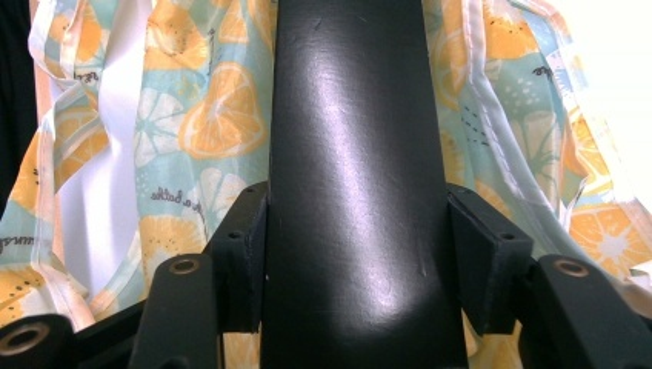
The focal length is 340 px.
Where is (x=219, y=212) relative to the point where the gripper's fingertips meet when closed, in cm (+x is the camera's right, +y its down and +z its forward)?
(-5.4, 0.6, 2.9)

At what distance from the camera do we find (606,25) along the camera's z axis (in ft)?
0.890

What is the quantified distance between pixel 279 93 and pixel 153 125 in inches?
3.47

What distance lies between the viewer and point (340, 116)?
0.320 ft

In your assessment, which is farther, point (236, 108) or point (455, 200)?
point (236, 108)

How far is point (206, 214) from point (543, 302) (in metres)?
0.129

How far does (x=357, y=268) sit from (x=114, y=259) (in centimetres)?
15.7

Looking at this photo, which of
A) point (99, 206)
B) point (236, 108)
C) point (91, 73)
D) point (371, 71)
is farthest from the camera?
point (91, 73)

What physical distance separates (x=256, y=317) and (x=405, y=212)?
4.5 cm

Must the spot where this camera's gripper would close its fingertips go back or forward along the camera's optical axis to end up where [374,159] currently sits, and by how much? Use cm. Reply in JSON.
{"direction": "back", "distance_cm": 1.9}

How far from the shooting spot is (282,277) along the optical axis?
0.268 feet

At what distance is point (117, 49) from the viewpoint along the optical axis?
217 millimetres

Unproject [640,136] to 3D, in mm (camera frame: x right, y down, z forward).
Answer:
(229, -35, 242)

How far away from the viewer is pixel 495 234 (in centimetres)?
7.1

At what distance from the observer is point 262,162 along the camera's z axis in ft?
0.493

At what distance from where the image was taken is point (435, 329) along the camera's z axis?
0.257 feet

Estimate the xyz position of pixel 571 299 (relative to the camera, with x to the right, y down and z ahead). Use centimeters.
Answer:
(4.3, 2.0, 5.8)

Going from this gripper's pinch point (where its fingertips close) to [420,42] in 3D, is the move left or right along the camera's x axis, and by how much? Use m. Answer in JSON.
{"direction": "right", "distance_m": 0.025}

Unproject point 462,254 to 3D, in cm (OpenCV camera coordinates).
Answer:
(3.4, 1.7, 8.2)

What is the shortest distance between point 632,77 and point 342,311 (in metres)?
0.315

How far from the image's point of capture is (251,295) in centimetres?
7.3

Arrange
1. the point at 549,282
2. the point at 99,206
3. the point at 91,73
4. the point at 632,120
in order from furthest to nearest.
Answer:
the point at 632,120
the point at 91,73
the point at 99,206
the point at 549,282

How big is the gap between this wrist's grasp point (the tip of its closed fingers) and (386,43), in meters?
0.057

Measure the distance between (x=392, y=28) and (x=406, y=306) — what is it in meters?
0.095

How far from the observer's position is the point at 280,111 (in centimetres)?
9.9

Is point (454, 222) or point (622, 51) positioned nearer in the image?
point (454, 222)

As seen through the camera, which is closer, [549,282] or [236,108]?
[549,282]
